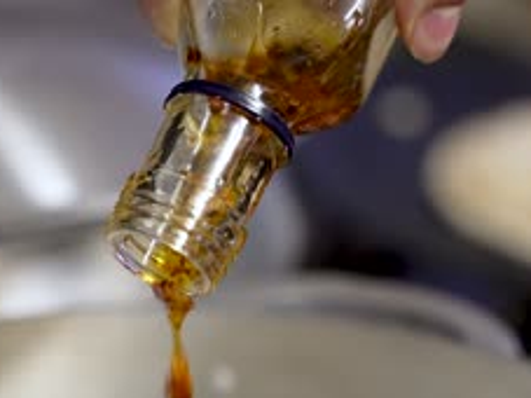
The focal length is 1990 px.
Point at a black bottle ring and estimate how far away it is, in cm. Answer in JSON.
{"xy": [242, 106], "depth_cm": 45.0}
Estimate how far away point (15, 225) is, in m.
0.590
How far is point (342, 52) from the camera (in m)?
0.480
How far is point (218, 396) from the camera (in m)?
0.573
